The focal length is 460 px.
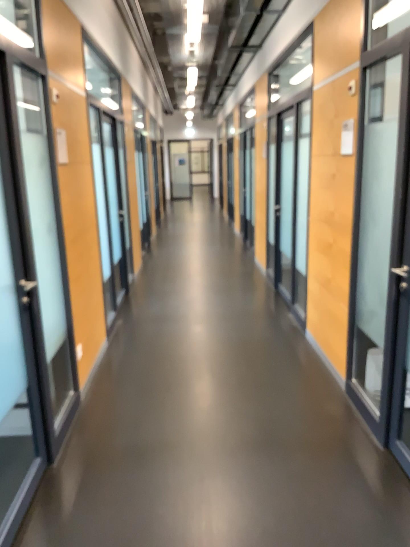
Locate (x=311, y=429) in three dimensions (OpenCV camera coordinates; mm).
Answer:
(638, 960, 2742)

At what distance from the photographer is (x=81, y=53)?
3510 mm

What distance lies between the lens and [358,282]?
297cm

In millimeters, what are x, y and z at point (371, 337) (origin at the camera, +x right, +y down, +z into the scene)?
(984, 412, 2717)

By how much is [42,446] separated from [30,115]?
5.67 feet

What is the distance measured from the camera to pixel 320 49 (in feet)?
11.4

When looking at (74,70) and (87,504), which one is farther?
(74,70)

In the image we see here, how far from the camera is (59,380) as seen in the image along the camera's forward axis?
2709mm

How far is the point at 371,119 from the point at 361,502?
2.44 m

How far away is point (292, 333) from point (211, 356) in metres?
0.90

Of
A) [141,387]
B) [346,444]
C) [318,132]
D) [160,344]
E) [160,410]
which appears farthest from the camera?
[160,344]

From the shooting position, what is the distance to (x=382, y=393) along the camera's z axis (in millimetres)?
2479

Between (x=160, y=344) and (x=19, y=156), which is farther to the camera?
(x=160, y=344)

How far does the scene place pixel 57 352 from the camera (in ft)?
8.91

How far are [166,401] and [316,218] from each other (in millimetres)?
1862

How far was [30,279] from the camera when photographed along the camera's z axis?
2.21 meters

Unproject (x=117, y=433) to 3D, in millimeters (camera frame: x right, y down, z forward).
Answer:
(-516, 989, 2754)

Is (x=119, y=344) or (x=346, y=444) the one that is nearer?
(x=346, y=444)

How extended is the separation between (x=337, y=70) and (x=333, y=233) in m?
1.10

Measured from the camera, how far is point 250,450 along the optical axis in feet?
8.40

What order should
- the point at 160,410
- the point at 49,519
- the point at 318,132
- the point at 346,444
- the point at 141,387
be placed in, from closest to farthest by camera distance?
the point at 49,519 → the point at 346,444 → the point at 160,410 → the point at 141,387 → the point at 318,132

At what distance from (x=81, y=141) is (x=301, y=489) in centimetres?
273

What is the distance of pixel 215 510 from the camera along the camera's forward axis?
6.97 feet
